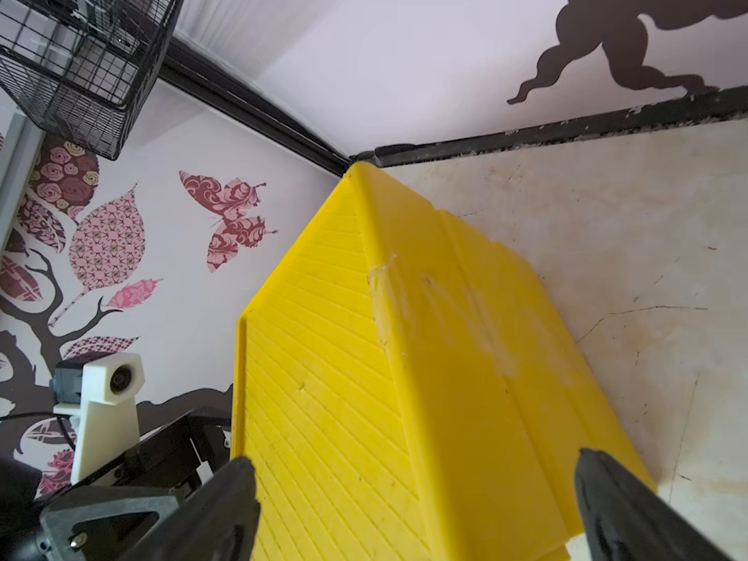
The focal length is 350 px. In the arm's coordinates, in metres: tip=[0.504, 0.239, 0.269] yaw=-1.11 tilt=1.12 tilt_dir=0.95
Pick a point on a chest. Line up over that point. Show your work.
Chest: at (417, 379)
Where the gripper would land: (658, 467)
Gap right in the picture ≈ -0.023 m
Gap up in the picture ≈ 0.029 m
Picture right, in the arm's axes = (cos(yaw), sin(yaw)) = (cos(-1.11), sin(-1.11)) = (0.445, -0.896)
Picture up, in the arm's axes = (-sin(yaw), cos(yaw)) = (0.896, 0.445)
Move = gap right × picture right + gap up × picture up = -0.023 × (0.445, -0.896) + 0.029 × (0.896, 0.445) = (0.016, 0.034) m
New position = tip + move = (0.504, 0.239) + (0.016, 0.034) = (0.520, 0.273) m
Length of the move = √(0.016² + 0.034²) = 0.038 m
Lined up before the move (within 0.02 m)? 0.038 ≥ 0.02, so no
